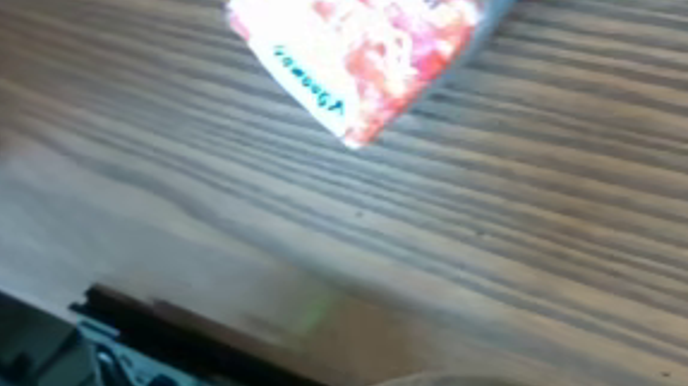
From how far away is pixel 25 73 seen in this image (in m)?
0.379

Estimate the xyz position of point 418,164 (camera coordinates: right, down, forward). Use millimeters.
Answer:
(26, -9, 262)

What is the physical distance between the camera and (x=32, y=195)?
467 millimetres

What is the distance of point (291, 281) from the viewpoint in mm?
358

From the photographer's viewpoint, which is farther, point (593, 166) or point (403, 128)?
point (403, 128)

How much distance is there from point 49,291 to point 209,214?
243mm

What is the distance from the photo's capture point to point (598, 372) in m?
0.270

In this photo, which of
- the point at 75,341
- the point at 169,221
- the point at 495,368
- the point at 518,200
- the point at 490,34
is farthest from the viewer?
the point at 75,341

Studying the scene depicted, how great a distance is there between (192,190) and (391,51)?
0.175m

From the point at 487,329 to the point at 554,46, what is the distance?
0.128 meters

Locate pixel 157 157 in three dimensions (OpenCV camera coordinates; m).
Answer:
(-0.080, -0.015, 0.359)

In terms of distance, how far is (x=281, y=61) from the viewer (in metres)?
0.233

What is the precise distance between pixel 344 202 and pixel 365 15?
0.105 meters

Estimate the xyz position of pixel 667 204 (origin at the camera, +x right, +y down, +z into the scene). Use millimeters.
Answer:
(91, 3, 210)

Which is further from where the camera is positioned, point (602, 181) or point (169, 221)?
point (169, 221)

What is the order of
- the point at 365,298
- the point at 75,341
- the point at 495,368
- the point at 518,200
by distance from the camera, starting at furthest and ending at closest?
the point at 75,341
the point at 365,298
the point at 495,368
the point at 518,200

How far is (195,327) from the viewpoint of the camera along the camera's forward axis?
1.489 ft

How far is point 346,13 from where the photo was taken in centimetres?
20.8

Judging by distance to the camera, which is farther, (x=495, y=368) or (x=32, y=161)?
(x=32, y=161)

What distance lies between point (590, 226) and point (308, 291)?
15.7cm

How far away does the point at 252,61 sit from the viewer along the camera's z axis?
279 millimetres

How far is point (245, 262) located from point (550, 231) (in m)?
0.171

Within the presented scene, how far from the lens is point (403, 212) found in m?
0.281
